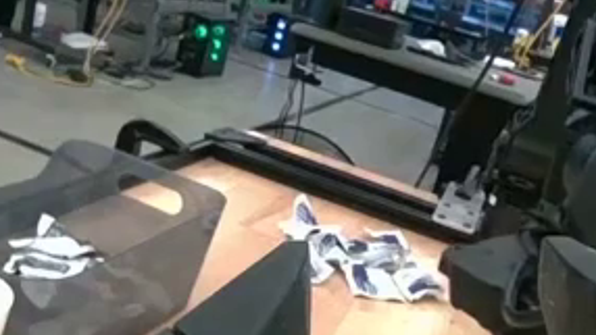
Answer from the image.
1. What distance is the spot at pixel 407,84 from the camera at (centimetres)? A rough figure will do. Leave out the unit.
116
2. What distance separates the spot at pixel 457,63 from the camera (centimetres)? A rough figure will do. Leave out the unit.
128
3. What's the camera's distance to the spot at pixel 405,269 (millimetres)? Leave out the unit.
645
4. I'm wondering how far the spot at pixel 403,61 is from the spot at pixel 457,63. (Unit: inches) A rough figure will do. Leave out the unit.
6
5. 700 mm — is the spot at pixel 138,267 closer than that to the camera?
yes
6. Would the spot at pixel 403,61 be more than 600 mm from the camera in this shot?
yes
